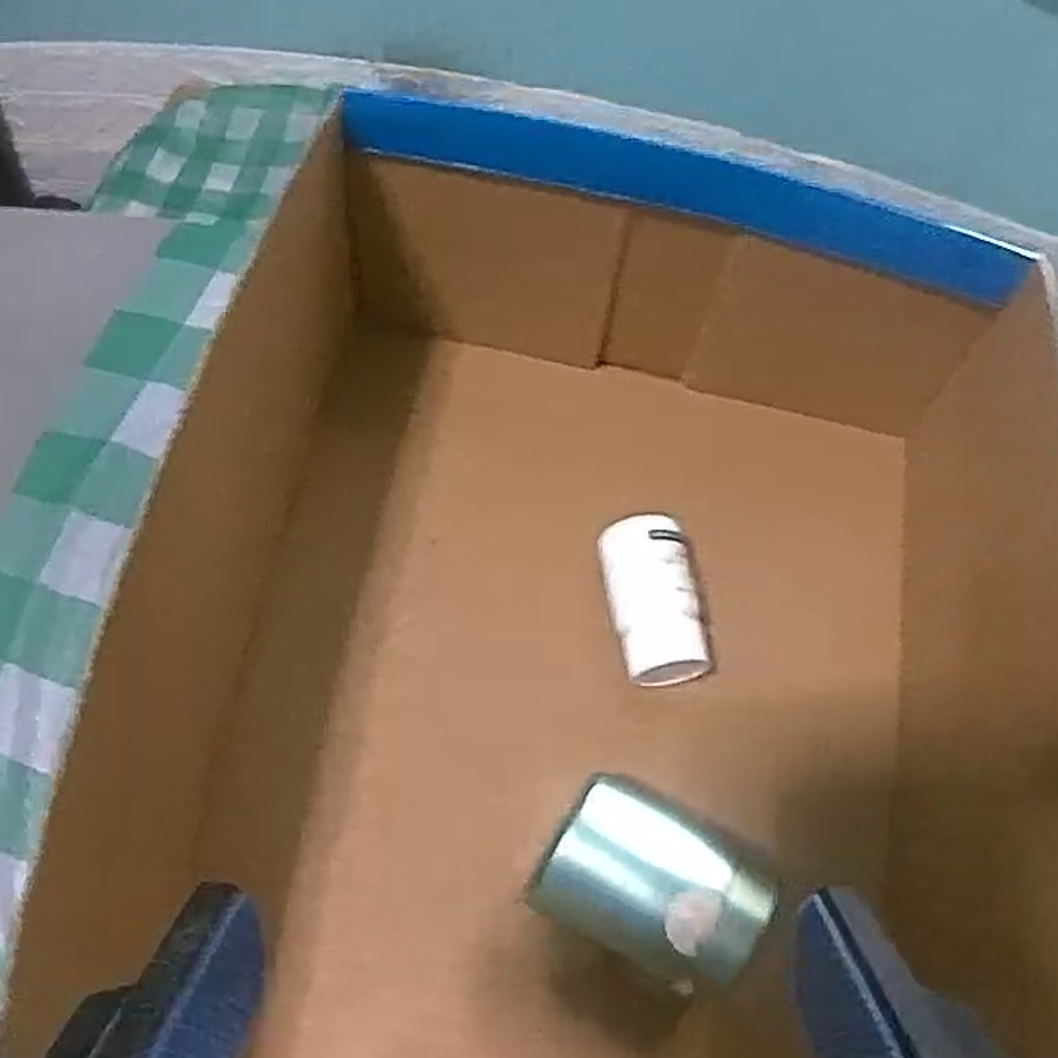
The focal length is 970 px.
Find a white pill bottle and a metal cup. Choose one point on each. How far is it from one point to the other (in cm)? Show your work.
White pill bottle: at (651, 604), depth ≈ 29.4 cm
Metal cup: at (651, 902), depth ≈ 24.6 cm
Difference in the image plane ≈ 8.0 cm
Depth difference = 29.4 - 24.6 = 4.8 cm
Straight-line distance = √(difference in the image plane² + depth difference²) = √(8.0² + 4.8²) = 9.3 cm
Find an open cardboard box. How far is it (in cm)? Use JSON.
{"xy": [1003, 592], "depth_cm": 25.2}
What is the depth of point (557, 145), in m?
0.256
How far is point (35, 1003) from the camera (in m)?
0.171
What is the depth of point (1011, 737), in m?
0.232
